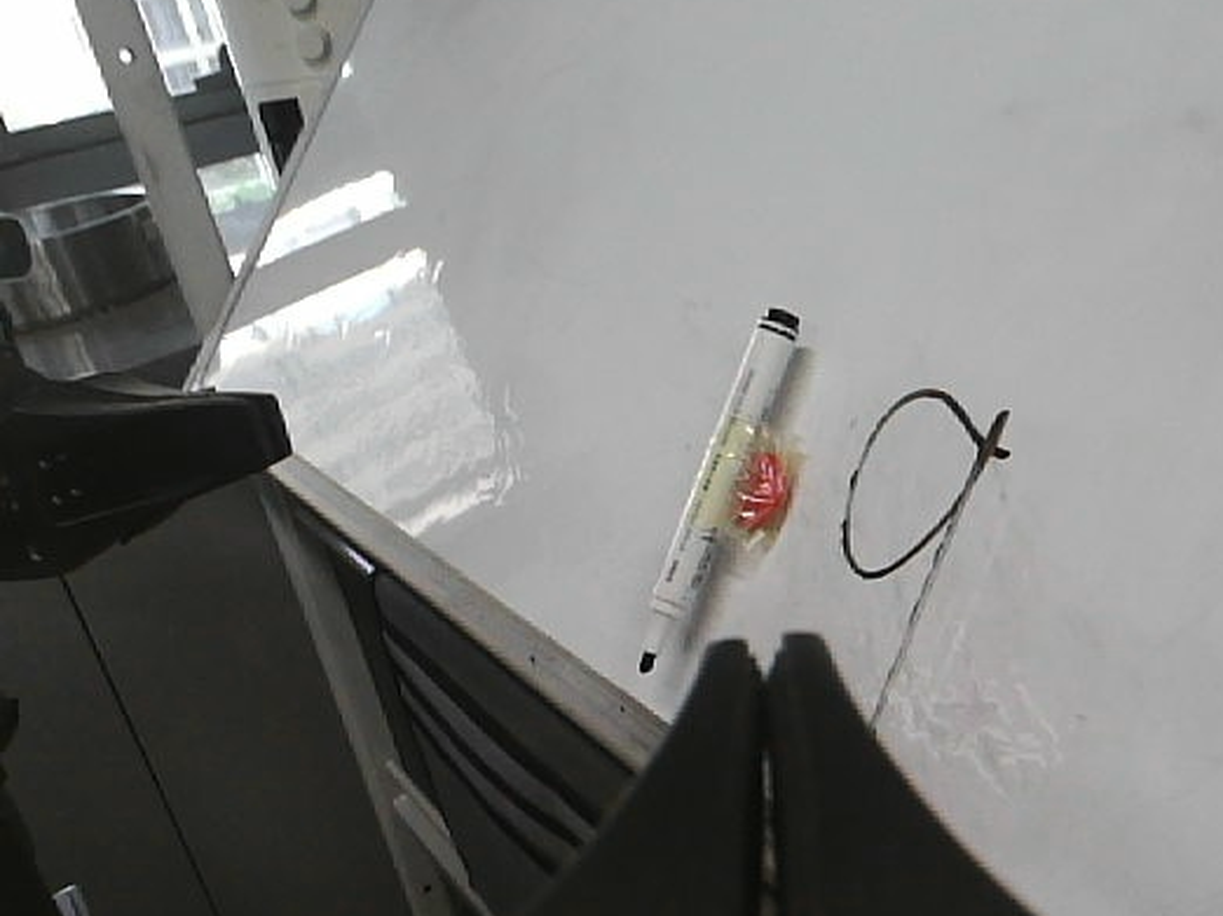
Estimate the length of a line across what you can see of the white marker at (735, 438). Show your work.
Actual size ~ 13.7 cm
Endpoints: (647, 670), (784, 311)
Apparent size = sqrt((784 - 647)**2 + (670 - 311)**2) = 384 px
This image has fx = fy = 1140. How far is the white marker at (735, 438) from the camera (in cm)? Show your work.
Depth = focal length * actual size / apparent size = 1140 * 13.7 / 384 = 40.7 cm
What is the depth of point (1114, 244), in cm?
35.3
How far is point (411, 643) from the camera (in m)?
0.775
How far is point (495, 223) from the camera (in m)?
0.636
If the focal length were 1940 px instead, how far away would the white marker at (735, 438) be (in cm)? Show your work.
Depth = focal length * actual size / apparent size = 1940 * 13.7 / 384 = 69.2 cm
